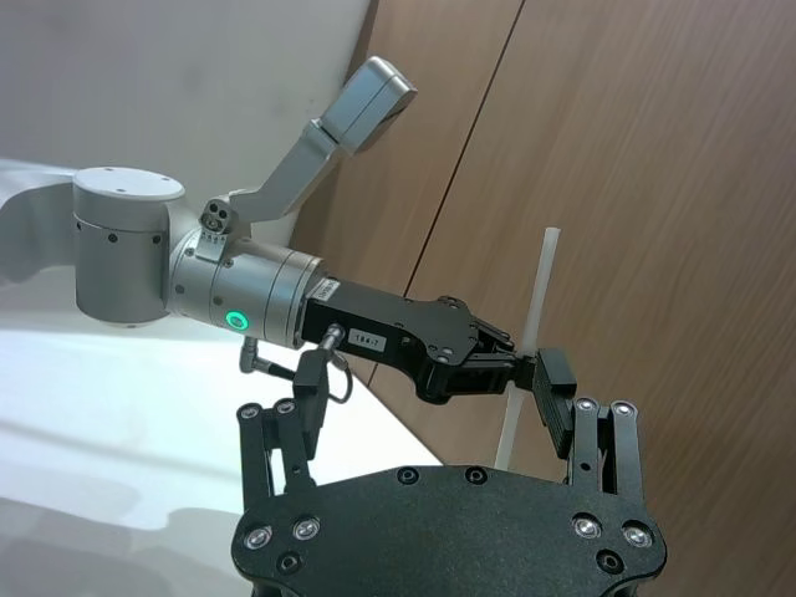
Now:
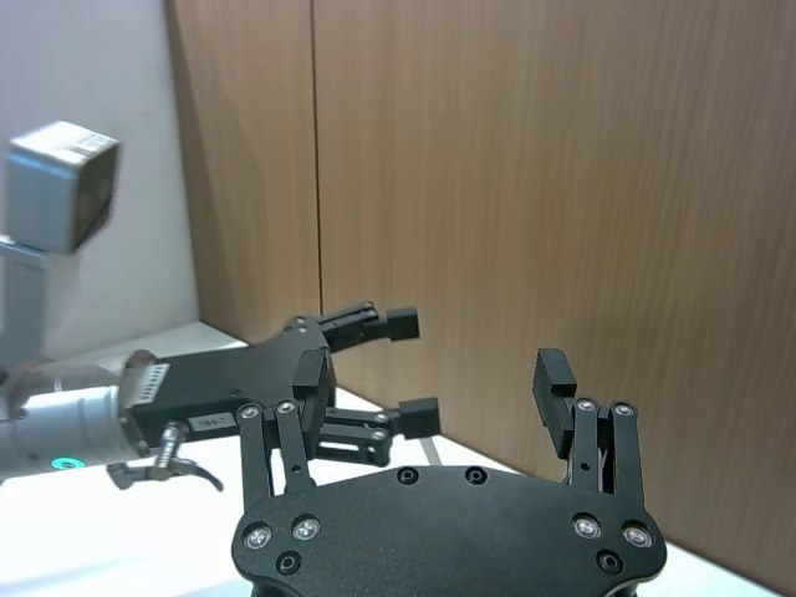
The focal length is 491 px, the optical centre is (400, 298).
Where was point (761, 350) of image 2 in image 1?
out of view
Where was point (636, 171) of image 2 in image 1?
[761, 304]
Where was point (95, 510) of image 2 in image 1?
[150, 412]
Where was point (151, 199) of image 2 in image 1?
hidden
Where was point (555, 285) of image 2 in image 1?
[640, 381]
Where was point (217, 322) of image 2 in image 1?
hidden
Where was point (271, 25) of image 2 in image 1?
[456, 68]
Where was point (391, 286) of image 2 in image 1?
hidden
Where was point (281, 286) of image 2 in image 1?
hidden
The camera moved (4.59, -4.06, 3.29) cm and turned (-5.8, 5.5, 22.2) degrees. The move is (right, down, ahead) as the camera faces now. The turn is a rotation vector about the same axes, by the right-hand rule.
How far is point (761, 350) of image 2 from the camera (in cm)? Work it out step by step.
Same point in image 1: out of view, so can't triangulate
Depth by eye ~ 36.8 cm
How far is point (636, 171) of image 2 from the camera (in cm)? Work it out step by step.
Same point in image 1: (761, 304)
Lens distortion: small
With the camera's turn undone = (761, 304) rotated by (5.8, -5.5, -22.2) degrees = (667, 134)
Disparity in y = 134 - 171 = -37 px
Pixels from centre = 134 - 298 = -164 px
Depth = (focal length * move down - pixels from centre * move ahead) / disparity = (491 * (-4.06) - (-164) * 3.29) / (-37) = (-1993.46 - (-539.56)) / (-37) = -1453.9 / (-37) = 39.3 cm
